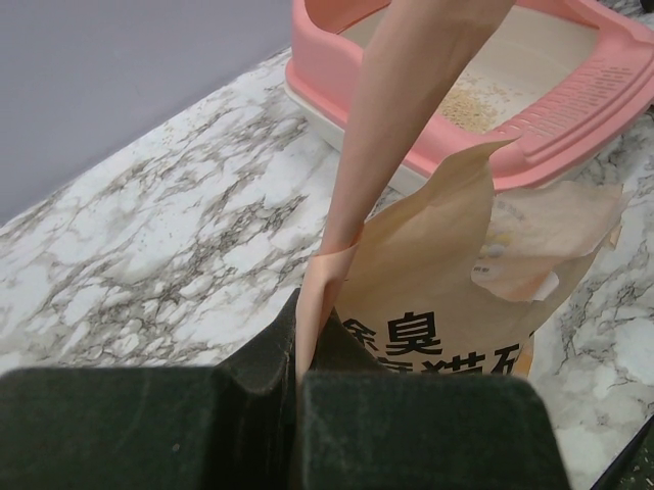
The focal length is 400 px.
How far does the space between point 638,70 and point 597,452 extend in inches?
12.58

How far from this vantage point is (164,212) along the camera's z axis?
0.530 metres

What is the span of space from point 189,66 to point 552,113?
55.0cm

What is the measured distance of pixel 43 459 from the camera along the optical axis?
3.0cm

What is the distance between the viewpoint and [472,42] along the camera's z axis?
0.227 ft

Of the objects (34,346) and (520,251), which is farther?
(34,346)

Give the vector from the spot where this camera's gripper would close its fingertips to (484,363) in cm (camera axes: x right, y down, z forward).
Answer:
(7.6, 3.2, 2.9)

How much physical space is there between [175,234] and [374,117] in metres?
0.474

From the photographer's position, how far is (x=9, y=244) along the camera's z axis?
56.7cm

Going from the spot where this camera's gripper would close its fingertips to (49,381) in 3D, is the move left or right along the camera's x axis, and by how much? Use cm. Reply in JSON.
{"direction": "left", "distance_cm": 1.8}

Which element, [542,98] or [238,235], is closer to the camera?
[542,98]

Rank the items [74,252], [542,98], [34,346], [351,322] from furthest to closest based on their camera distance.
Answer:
[74,252]
[34,346]
[542,98]
[351,322]

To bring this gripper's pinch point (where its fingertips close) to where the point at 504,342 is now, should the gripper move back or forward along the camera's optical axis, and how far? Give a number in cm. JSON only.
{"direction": "forward", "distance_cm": 2.3}

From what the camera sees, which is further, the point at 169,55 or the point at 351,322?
the point at 169,55

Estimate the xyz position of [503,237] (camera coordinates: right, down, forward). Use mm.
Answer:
(80, -6, 183)

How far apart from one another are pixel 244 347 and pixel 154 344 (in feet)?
1.216

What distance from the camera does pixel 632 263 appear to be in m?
0.352

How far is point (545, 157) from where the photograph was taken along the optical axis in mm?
319

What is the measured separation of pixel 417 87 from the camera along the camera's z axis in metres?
0.071

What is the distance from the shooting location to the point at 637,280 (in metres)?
0.343

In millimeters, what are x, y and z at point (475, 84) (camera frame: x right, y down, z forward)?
(196, -223, 534)

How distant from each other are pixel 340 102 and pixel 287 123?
0.187 m

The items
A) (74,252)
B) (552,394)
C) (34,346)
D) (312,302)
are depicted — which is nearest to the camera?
(312,302)

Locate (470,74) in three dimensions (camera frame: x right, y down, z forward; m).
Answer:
(0.194, -0.242, 0.547)

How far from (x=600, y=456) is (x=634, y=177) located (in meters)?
0.278

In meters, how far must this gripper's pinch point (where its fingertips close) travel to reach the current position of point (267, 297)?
0.276

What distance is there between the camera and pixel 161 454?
3.0 cm
